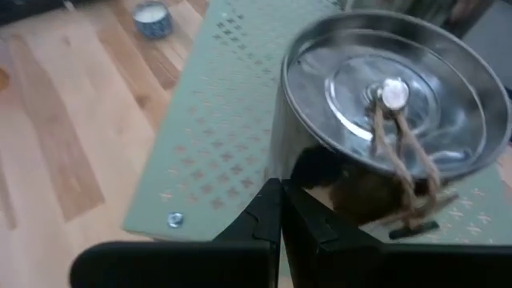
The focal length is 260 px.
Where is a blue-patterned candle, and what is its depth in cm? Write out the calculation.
Location: (152, 16)
Edge pixels: (135, 25), (169, 15)
Apparent size = sqrt((169 - 135)^2 + (25 - 15)^2) = 35 px
Actual size: about 5.9 cm
Depth = focal length * actual size / apparent size = 260 * 5.9 / 35 = 43.8 cm
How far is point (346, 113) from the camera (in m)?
0.099
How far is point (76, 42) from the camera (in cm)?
43.5
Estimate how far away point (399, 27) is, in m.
0.116
